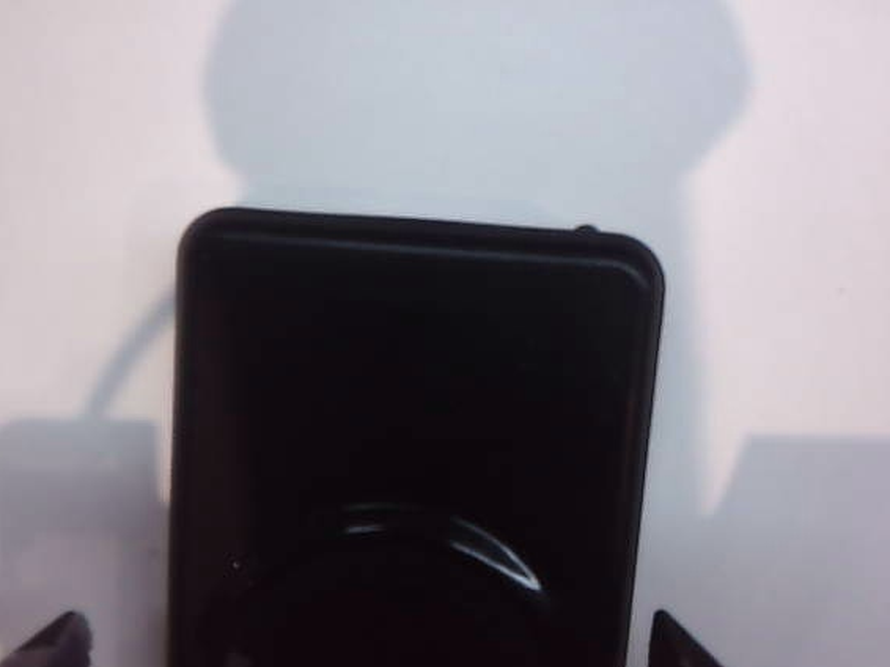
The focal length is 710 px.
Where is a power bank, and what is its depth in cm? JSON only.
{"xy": [417, 477], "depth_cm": 10.0}
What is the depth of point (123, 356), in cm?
12.1
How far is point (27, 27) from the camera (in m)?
0.115
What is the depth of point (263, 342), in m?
0.101
